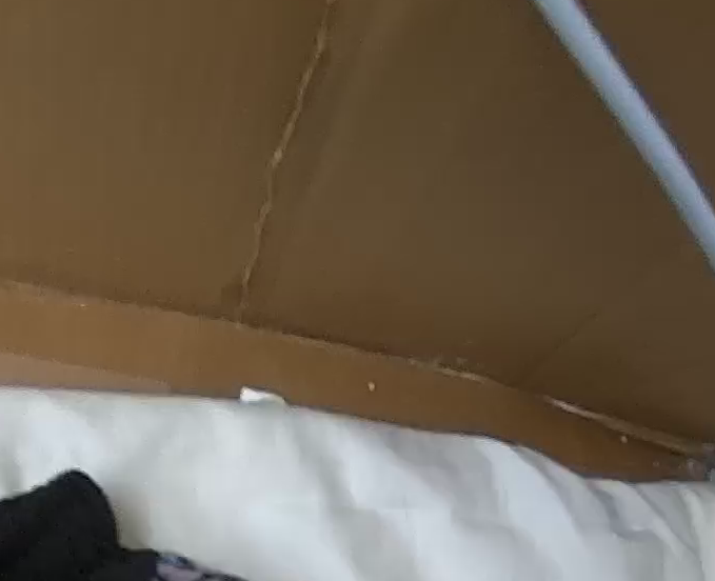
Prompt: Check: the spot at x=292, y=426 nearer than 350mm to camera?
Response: Yes

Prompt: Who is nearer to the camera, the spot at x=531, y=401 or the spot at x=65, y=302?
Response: spot at x=65, y=302

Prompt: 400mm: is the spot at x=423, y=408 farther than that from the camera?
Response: No

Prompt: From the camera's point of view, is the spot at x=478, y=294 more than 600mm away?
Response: No

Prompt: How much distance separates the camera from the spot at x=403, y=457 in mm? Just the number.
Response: 265

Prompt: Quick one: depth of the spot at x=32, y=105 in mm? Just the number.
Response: 206

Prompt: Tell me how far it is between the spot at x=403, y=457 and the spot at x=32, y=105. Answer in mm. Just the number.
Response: 167

